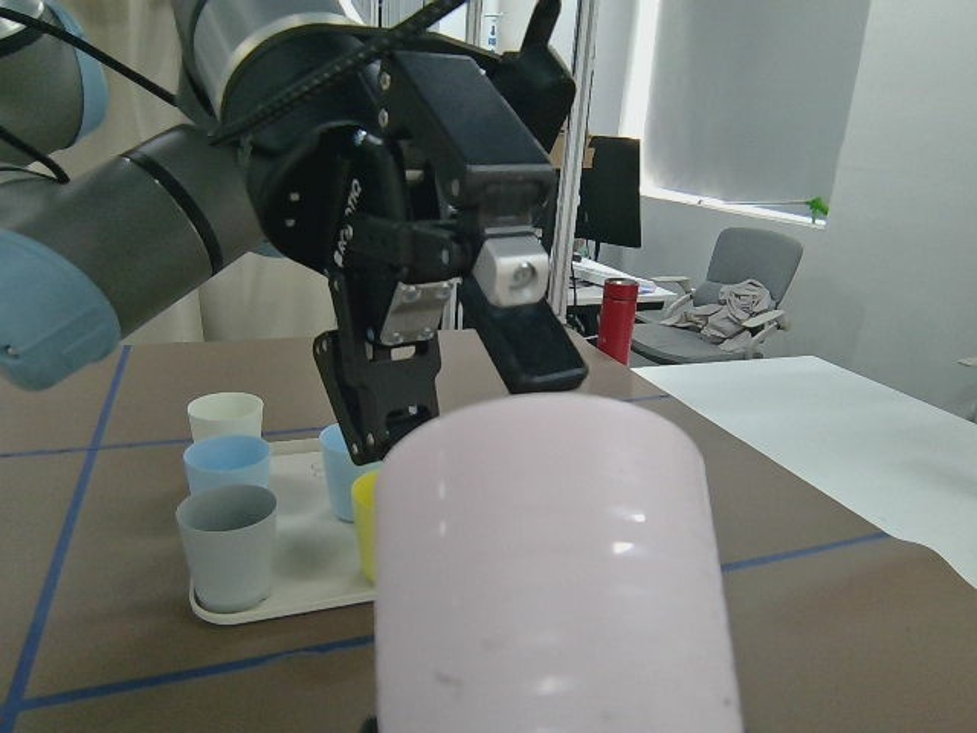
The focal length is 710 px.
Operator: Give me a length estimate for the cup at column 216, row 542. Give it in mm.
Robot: Best guess, 100 mm.
